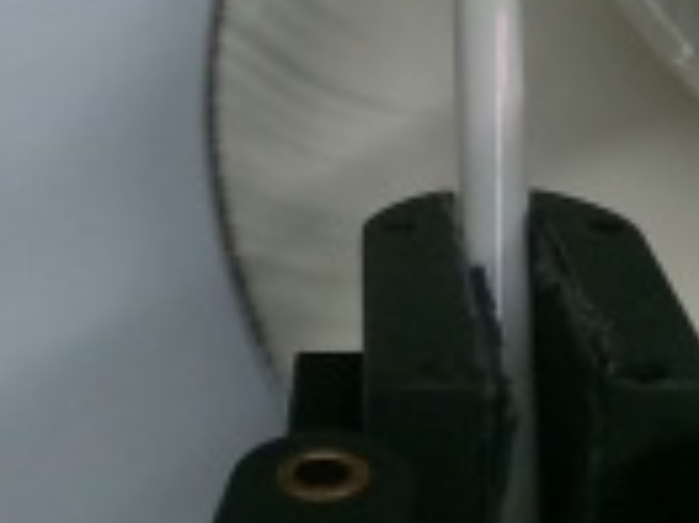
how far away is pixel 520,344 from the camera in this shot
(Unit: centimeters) 9.2 cm
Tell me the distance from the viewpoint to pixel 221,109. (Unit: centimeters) 13.7 cm
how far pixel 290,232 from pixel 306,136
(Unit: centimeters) 1.5 cm
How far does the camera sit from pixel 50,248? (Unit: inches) 6.6 in
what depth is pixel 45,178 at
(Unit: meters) 0.171 m
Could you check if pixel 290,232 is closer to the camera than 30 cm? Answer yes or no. Yes
